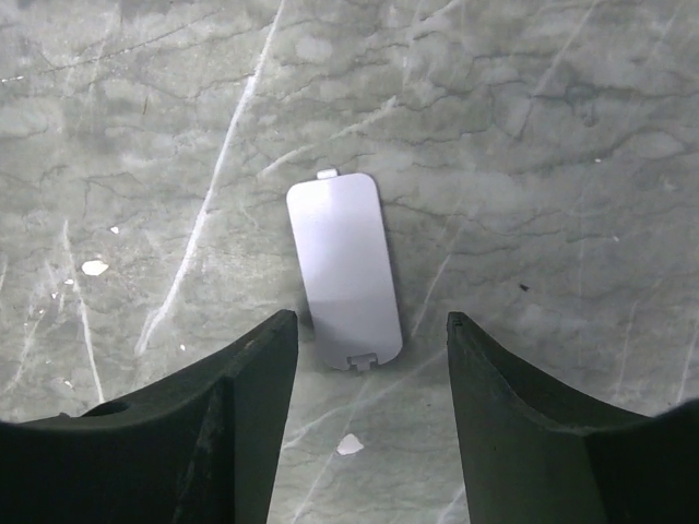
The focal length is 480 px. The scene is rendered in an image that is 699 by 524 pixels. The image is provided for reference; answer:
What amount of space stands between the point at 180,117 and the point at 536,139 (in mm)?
105

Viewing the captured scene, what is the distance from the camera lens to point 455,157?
0.139m

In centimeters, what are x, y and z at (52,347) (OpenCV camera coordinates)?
(-10.2, 2.9, 17.1)

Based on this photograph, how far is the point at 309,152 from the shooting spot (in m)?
0.142

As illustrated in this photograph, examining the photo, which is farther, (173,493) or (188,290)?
(188,290)

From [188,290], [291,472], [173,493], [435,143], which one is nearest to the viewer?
[173,493]

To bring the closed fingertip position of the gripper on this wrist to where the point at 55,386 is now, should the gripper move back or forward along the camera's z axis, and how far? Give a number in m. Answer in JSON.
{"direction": "forward", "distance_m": 0.026}

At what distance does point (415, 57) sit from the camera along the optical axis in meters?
0.132

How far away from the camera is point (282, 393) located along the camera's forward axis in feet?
0.413

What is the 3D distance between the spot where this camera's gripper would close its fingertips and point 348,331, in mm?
13

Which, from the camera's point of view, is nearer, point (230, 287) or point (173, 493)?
point (173, 493)

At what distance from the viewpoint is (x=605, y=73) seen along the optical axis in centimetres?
12.8

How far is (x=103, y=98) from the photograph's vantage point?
0.467 feet

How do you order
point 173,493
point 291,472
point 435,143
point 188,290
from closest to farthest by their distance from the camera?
point 173,493
point 435,143
point 188,290
point 291,472

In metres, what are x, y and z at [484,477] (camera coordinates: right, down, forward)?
(0.025, 0.040, 0.087)

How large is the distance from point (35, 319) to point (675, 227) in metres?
0.212

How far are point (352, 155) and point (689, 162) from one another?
10.2 cm

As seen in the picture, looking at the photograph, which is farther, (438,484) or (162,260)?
(438,484)

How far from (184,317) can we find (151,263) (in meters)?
0.021

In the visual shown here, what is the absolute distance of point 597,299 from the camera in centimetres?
15.0

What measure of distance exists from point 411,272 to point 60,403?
13.5cm

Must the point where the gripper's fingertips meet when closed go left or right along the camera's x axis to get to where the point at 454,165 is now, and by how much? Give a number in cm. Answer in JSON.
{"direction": "right", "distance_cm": 2.5}

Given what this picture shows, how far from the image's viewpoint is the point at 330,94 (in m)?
0.137

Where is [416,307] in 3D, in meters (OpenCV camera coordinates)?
(0.022, 0.015, 0.156)

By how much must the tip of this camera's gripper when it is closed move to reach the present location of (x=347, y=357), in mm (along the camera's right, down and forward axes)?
(-7, 15, 14)

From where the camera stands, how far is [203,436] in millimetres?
76

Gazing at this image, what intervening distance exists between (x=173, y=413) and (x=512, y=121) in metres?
0.116
